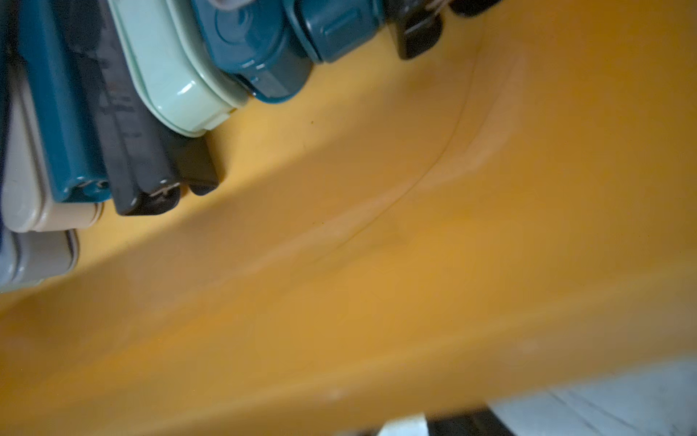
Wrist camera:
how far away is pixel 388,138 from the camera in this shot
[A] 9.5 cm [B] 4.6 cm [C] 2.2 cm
[A]
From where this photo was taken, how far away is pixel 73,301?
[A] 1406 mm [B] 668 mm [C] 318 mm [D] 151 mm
[D]
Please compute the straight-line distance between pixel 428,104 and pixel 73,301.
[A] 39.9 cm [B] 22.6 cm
[B]
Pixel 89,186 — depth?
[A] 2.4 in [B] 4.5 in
[B]
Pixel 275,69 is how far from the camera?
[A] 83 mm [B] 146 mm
[A]
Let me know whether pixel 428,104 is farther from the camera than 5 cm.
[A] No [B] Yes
[B]
